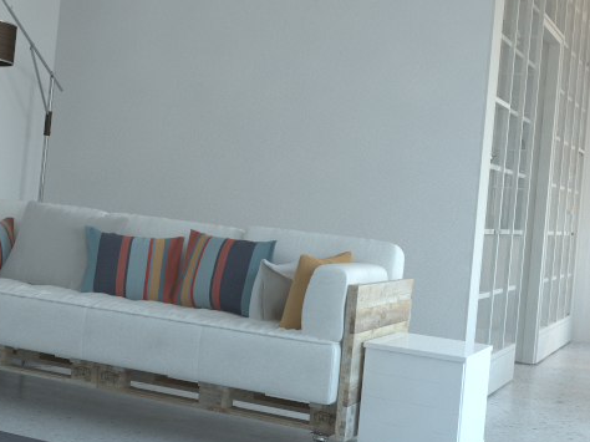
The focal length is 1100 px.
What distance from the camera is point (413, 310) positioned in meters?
5.70

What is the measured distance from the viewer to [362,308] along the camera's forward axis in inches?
165

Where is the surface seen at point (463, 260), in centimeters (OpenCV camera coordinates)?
(83, 19, 562)

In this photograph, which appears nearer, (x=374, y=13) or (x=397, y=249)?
(x=397, y=249)

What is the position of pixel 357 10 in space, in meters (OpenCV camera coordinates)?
(0.33, -1.11, 5.82)

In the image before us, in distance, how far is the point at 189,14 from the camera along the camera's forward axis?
6.16 m

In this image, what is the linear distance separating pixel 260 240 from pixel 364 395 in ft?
3.21

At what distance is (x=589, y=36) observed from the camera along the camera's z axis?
9338 mm

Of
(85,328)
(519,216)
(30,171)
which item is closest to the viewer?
(85,328)

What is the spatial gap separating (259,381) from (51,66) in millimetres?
2682

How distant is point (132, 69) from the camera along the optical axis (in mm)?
6285

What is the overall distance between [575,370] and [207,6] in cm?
372

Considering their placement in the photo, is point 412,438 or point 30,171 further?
point 30,171

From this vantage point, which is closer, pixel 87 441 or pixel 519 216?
pixel 87 441

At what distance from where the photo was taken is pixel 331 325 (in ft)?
13.5

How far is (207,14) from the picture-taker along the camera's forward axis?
612 centimetres

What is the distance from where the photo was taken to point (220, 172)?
6.08 m

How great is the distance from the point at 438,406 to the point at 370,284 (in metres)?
0.51

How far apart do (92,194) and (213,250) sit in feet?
5.89

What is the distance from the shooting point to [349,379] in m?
4.11

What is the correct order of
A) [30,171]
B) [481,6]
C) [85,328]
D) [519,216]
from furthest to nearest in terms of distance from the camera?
[519,216] → [30,171] → [481,6] → [85,328]

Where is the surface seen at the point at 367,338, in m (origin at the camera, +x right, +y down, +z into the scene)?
(0.27, 0.44, 4.28)

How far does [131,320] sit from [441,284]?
1894 mm
